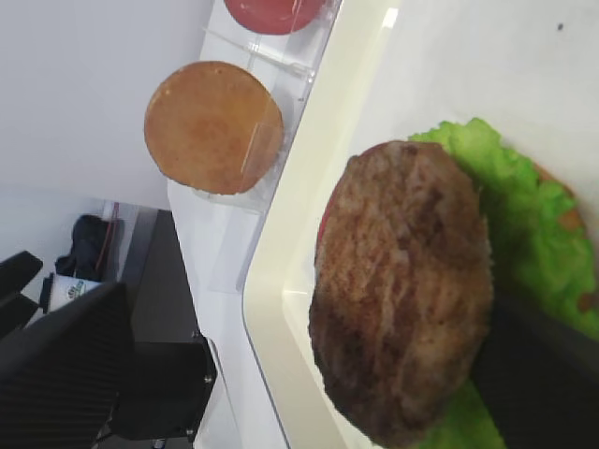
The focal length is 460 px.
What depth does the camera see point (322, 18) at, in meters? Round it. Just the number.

0.32

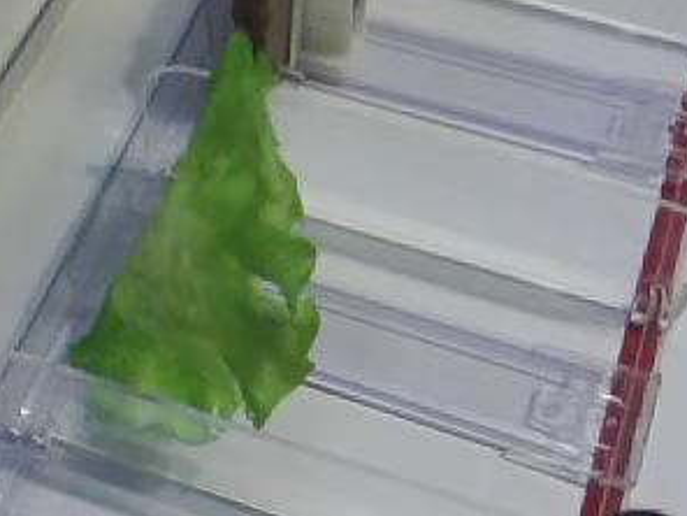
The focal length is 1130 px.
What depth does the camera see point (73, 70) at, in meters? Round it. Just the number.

0.41

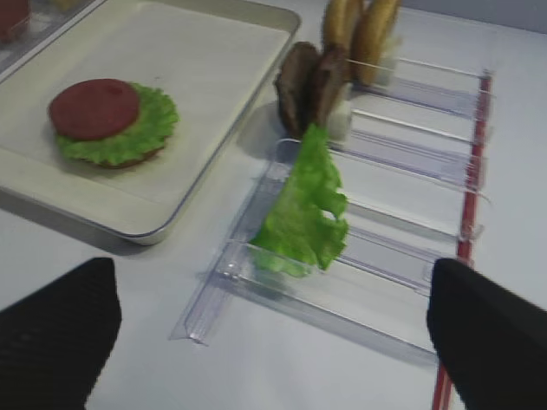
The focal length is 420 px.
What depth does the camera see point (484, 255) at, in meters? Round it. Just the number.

0.35

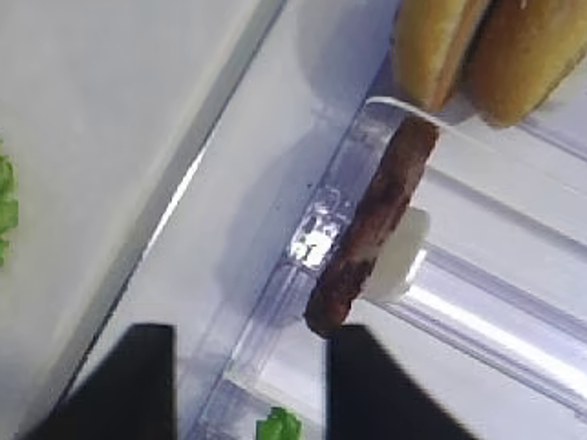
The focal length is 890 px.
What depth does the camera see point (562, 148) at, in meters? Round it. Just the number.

0.40

